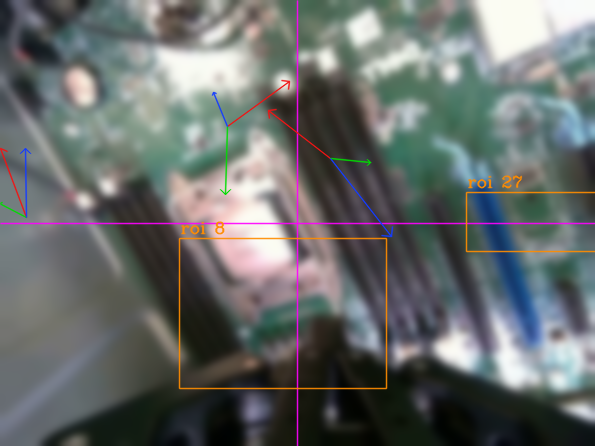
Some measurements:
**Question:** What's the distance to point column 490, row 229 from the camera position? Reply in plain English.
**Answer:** 16.6 cm, roughly.

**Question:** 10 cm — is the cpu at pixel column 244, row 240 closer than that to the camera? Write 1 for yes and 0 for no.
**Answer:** 0

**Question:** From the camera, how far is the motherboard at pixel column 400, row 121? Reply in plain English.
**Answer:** Roughly 16.9 cm from the viewpoint.

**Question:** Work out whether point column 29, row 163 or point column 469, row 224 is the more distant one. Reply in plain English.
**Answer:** Point column 29, row 163 is the more distant one.

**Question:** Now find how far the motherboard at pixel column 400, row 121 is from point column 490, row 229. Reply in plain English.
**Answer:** Close to 6.4 cm.

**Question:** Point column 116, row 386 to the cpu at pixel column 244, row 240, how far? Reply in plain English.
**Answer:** Roughly 11.3 cm in a straight line.

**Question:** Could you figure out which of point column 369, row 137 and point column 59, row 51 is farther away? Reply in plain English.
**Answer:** The farther one is point column 59, row 51.

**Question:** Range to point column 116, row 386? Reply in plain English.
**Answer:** Roughly 20.9 cm.

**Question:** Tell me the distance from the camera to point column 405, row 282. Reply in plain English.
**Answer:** I'd estimate 19.2 cm.

